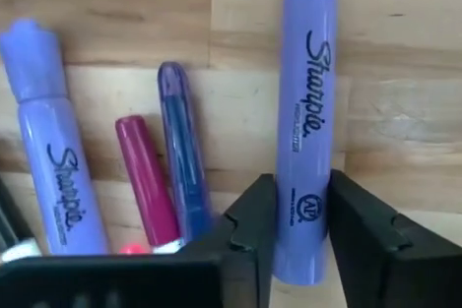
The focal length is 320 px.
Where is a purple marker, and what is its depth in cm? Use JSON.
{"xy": [307, 101], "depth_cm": 8.9}
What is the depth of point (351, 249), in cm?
7.8
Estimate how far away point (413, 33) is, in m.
0.093
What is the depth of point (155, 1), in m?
0.101
